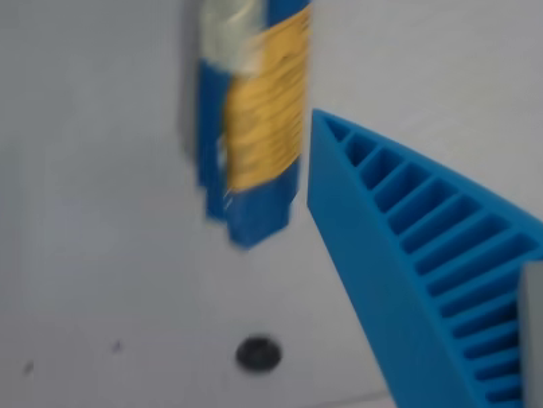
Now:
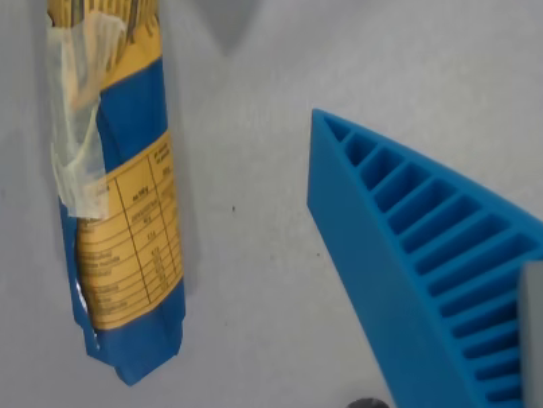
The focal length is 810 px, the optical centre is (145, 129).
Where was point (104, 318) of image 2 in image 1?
[237, 177]
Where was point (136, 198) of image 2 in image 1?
[279, 63]
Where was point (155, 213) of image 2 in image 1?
[292, 82]
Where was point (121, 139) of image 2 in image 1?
[276, 1]
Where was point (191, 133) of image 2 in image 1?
[325, 14]
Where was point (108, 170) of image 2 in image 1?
[262, 29]
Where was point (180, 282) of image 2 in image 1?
[297, 158]
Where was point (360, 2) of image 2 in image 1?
out of view
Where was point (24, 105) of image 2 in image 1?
out of view
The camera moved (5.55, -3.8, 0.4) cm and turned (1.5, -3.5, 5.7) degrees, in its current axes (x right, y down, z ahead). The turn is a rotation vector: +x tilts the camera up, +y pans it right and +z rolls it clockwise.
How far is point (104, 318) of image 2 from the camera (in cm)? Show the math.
Match in image 1: (237, 177)
Lens distortion: small
Corrected for the turn = (237, 177) rotated by (-1.5, 3.5, -5.7) degrees = (293, 187)
Shift in x = 293 - 104 = 189 px
Pixels from centre = 293 - 145 = 148 px
Depth = (focal length * move right - pixels from centre * move ahead) / shift = (810 * 5.55 - 148 * 0.4) / 189 = (4495.5 - 59.2) / 189 = 4436.3 / 189 = 23.5 cm
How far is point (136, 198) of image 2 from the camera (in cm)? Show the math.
Match in image 1: (279, 63)
Lens distortion: small
Corrected for the turn = (279, 63) rotated by (-1.5, 3.5, -5.7) degrees = (324, 68)
Shift in x = 324 - 136 = 188 px
Pixels from centre = 324 - 145 = 179 px
Depth = (focal length * move right - pixels from centre * move ahead) / shift = (810 * 5.55 - 179 * 0.4) / 188 = (4495.5 - 71.6) / 188 = 4423.9 / 188 = 23.5 cm
